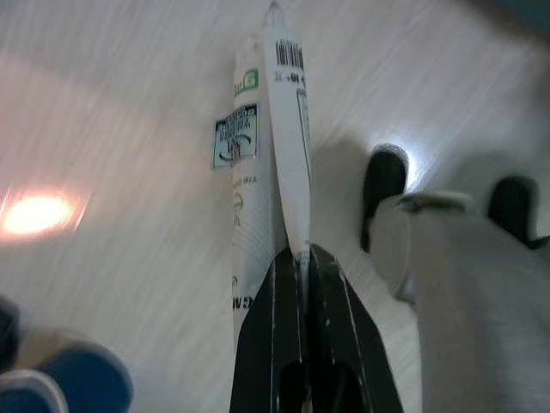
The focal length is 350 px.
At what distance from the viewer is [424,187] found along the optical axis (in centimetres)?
60.8

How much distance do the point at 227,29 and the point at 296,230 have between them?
608mm

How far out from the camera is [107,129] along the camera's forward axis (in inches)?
26.40

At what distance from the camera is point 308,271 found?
0.303ft

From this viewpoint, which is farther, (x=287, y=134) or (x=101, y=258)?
(x=101, y=258)

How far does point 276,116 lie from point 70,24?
0.73 metres

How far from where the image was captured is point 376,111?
610 mm

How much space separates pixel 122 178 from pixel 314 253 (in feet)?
2.23

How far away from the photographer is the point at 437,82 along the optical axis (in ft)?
1.95

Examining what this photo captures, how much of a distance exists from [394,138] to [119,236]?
1.861ft

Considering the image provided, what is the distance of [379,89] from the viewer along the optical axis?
23.81 inches

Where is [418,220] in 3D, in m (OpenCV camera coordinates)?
(0.092, 0.010, 0.227)

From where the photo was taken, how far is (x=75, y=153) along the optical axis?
0.69 m

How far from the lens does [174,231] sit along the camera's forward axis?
0.69 meters

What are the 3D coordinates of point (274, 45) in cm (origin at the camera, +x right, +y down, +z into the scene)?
(-0.1, -5.6, 12.2)

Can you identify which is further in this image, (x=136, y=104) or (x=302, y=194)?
(x=136, y=104)

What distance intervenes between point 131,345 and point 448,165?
0.73 meters

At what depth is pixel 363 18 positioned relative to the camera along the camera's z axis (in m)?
0.59

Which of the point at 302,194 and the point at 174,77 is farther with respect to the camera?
the point at 174,77

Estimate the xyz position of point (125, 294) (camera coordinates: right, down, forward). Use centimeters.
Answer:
(-32.3, 18.9, 73.8)

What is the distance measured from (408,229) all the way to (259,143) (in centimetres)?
14.7
